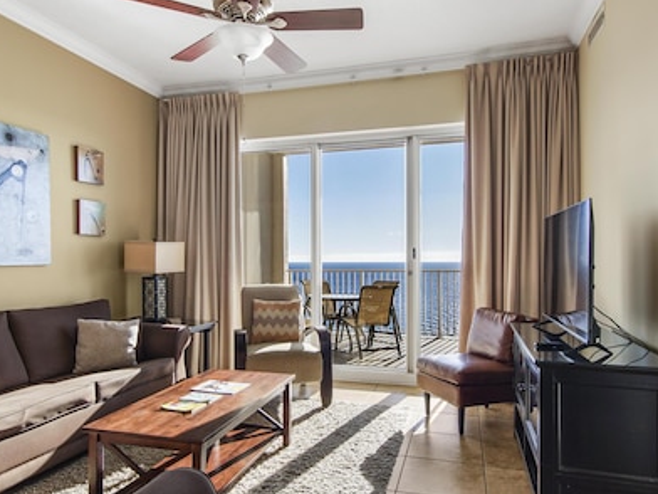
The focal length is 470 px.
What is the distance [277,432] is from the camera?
2.94m

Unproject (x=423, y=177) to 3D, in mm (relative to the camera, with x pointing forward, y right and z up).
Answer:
(4420, 886, 652)

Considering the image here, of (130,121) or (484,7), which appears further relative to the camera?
(130,121)

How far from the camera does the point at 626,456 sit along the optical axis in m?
1.94

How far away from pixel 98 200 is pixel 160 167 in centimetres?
90

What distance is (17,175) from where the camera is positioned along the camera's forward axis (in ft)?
10.8

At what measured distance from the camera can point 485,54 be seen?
3.96m

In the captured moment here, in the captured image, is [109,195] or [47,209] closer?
[47,209]

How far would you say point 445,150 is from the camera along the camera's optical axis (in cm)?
436

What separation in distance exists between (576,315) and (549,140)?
194 centimetres

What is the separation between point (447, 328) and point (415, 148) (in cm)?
213

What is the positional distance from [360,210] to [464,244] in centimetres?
108

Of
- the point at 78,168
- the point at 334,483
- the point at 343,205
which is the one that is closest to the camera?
the point at 334,483

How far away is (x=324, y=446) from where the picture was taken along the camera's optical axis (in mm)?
2931

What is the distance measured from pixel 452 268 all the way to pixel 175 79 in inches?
131

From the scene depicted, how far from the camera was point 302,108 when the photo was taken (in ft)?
14.8

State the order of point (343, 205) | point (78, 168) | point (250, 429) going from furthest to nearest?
point (343, 205)
point (78, 168)
point (250, 429)

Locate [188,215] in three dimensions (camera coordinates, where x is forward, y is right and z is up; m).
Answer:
(4.68, -1.40, 0.31)

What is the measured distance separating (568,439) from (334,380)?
9.02ft

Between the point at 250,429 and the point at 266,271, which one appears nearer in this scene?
the point at 250,429

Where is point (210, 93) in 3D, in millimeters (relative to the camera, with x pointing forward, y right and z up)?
(4696, -1184, 1533)

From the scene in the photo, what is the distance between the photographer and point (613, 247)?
2920 mm

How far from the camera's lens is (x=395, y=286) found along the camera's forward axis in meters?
4.58
